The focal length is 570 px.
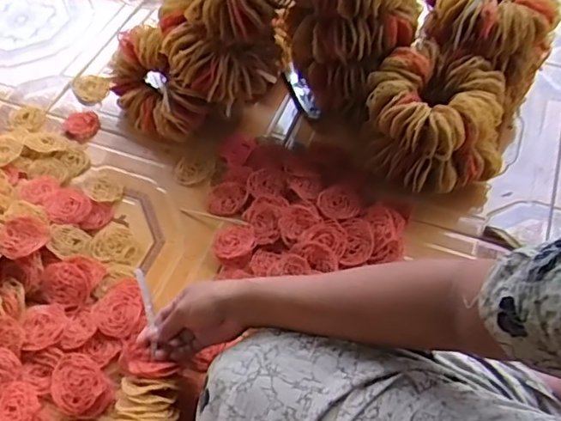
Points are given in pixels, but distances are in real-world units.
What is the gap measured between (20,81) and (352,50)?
2.080 feet

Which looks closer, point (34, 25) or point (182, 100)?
point (182, 100)

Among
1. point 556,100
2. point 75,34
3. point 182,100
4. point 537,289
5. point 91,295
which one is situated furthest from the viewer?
point 75,34

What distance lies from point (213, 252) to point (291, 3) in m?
0.359

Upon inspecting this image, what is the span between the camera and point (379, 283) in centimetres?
53.5

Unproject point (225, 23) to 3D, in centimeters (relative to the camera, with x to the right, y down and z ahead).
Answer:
(-7.4, -24.8, 76.4)

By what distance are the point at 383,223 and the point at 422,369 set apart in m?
0.251

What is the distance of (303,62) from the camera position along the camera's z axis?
2.693ft

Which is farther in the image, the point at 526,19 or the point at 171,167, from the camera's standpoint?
the point at 171,167

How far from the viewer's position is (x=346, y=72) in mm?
811

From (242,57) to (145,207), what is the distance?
25.6cm

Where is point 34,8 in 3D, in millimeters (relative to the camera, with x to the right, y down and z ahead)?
(-483, -397, 1130)

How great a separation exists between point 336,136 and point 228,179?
18.6 cm

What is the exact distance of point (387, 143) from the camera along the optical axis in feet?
2.579

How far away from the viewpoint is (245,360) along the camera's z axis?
57.8 centimetres

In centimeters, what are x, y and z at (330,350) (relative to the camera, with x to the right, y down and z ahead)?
(4.9, 13.5, 55.8)

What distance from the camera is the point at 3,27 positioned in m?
1.109

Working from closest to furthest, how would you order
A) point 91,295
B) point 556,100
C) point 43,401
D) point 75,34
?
point 43,401, point 91,295, point 556,100, point 75,34

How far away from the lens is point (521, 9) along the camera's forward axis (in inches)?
29.89

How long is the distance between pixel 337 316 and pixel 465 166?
1.101 ft

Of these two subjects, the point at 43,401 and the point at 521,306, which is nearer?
the point at 521,306

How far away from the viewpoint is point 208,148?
2.863 ft

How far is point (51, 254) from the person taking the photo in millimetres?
759
